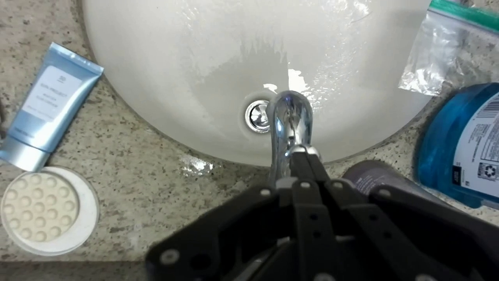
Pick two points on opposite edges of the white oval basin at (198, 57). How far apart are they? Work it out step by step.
Physical span ≈ 30.9 cm
Edge pixels: (110, 82), (397, 82)
Apparent span = 397 - 110 = 287 px
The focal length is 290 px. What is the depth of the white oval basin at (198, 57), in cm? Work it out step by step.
Depth = focal length · physical span / apparent span = 290 · 30.9 / 287 = 31.2 cm
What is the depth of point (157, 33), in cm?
29.8
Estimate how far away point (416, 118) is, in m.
0.323
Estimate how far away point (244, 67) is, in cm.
30.5
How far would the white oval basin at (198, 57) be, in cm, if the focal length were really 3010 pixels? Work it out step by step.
Depth = focal length · physical span / apparent span = 3010 · 30.9 / 287 = 324.1 cm
